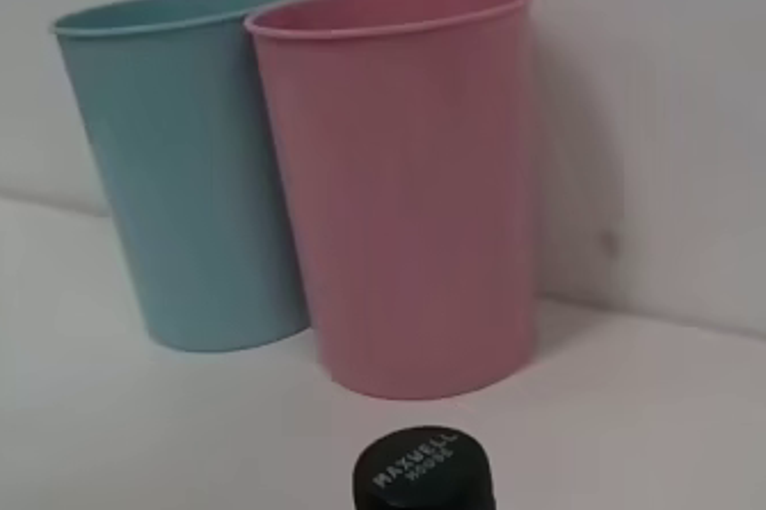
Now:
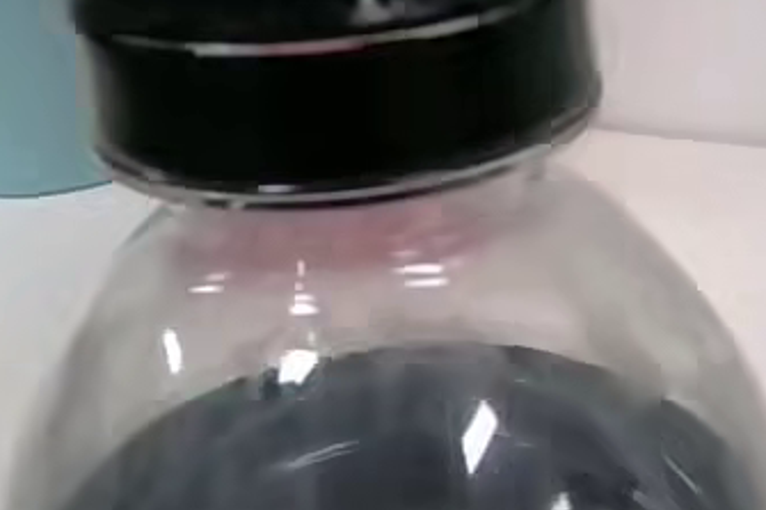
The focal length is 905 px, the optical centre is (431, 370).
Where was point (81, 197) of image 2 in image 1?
[249, 358]
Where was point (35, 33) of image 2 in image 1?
[227, 245]
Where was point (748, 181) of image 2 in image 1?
[746, 377]
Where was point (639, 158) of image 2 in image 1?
[667, 350]
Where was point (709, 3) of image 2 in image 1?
[724, 237]
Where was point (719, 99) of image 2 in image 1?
[733, 305]
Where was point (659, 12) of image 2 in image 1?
[687, 240]
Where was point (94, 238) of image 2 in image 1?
[261, 396]
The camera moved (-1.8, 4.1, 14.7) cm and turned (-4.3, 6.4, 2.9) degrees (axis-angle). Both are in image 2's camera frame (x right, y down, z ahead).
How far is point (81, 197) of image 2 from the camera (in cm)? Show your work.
Match in image 1: (249, 358)
Lens distortion: small
Without the rotation = (249, 358) rotated by (4.3, -6.4, -2.9) degrees = (138, 301)
Parallax in y = 301 - 197 = 104 px
Pixels from centre = 301 - 370 = -69 px
Depth = (focal length * move down - pixels from centre * move ahead) / parallax = (905 * 4.1 - (-69) * 14.7) / 104 = (3710.5 - (-1014.3)) / 104 = 4724.8 / 104 = 45.4 cm
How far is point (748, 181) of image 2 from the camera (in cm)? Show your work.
Match in image 1: (746, 377)
Lens distortion: small
Without the rotation = (746, 377) rotated by (4.3, -6.4, -2.9) degrees = (635, 297)
Parallax in y = 297 - 181 = 116 px
Pixels from centre = 297 - 370 = -73 px
Depth = (focal length * move down - pixels from centre * move ahead) / parallax = (905 * 4.1 - (-73) * 14.7) / 116 = (3710.5 - (-1073.1)) / 116 = 4783.6 / 116 = 41.2 cm
